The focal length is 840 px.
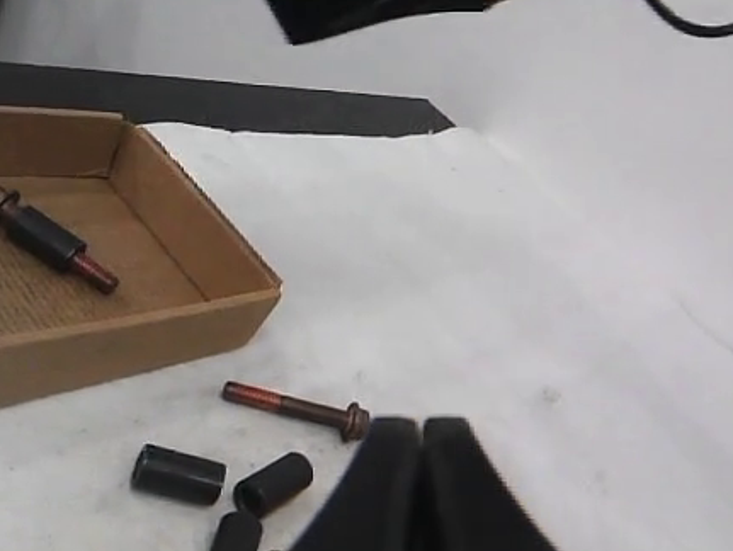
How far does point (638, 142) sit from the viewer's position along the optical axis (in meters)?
0.810

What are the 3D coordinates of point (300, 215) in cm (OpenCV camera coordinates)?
(-4.6, -4.2, 58.8)

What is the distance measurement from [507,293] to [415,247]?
0.271ft

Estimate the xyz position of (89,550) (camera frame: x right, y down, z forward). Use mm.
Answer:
(-100, 99, 315)

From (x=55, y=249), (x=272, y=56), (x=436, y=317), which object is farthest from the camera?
(x=272, y=56)

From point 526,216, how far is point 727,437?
274mm

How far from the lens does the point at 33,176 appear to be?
0.468 metres

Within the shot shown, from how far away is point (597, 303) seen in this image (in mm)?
729

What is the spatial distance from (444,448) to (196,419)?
302 mm

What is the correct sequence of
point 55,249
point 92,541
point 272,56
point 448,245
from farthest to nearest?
point 272,56 > point 448,245 > point 55,249 > point 92,541

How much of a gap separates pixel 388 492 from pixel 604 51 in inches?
31.26

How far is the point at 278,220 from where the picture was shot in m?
0.566

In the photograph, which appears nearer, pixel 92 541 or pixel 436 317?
pixel 92 541

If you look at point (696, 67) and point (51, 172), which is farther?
point (696, 67)

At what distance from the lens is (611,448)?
0.547 meters

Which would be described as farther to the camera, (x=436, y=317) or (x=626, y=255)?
(x=626, y=255)

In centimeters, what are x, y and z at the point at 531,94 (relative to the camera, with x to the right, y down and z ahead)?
(17.4, -19.2, 87.4)

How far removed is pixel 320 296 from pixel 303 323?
0.121 feet

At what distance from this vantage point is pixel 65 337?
1.101 ft

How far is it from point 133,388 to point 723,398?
20.32 inches

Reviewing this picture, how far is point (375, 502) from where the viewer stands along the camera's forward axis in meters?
0.091

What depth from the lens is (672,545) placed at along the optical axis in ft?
1.630

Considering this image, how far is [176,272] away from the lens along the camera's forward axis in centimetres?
46.5
